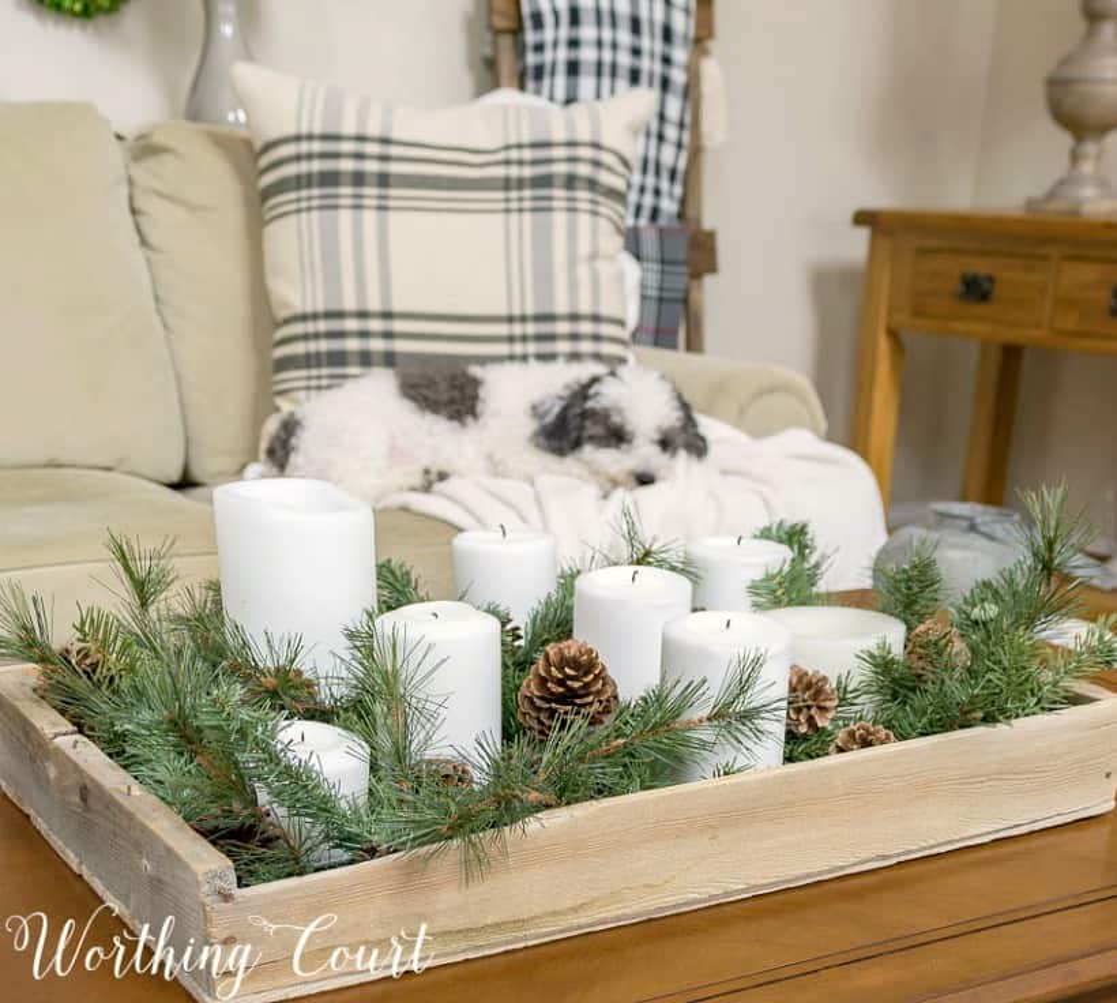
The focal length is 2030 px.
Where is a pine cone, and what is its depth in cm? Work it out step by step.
Pixel: (565, 688)
Endpoints: (516, 716), (604, 667)
Span in the image = √((604 - 516)² + (716 - 667)²) = 101 px
Physical span ≈ 6.5 cm
Distance from the camera = focal length × physical span / span in the image = 2030 × 6.5 / 101 = 130.6 cm
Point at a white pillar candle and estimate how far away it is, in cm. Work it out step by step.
Pixel: (296, 563)
Endpoints: (256, 481), (343, 672)
Span in the image = √((343 - 256)² + (672 - 481)²) = 210 px
Physical span ≈ 13.8 cm
Distance from the camera = focal length × physical span / span in the image = 2030 × 13.8 / 210 = 133.4 cm
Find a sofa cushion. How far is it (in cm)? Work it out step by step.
Pixel: (437, 230)
Endpoints: (266, 226), (621, 235)
Span in the image = √((621 - 266)² + (235 - 226)²) = 355 px
Physical span ≈ 44.7 cm
Distance from the camera = focal length × physical span / span in the image = 2030 × 44.7 / 355 = 255.6 cm
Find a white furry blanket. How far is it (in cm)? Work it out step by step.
Pixel: (688, 502)
Endpoints: (382, 502), (880, 502)
Span in the image = 880 - 382 = 498 px
Physical span ≈ 58.8 cm
Distance from the camera = focal length × physical span / span in the image = 2030 × 58.8 / 498 = 239.7 cm
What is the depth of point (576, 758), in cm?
125.2
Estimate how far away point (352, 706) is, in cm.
132.5
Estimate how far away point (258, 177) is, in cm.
263.8
